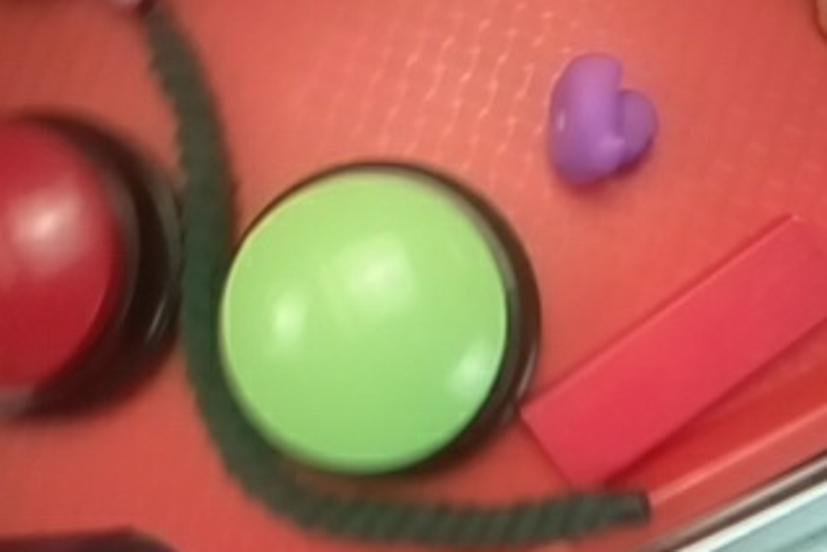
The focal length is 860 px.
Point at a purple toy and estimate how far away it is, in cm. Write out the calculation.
Pixel: (602, 125)
Opposite edges: (568, 65), (620, 169)
Apparent size = sqrt((620 - 568)^2 + (169 - 65)^2) = 116 px
Actual size ≈ 3.1 cm
Depth = focal length * actual size / apparent size = 860 * 3.1 / 116 = 23.0 cm
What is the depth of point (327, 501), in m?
0.235
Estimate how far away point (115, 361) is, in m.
0.227
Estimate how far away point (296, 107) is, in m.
0.247
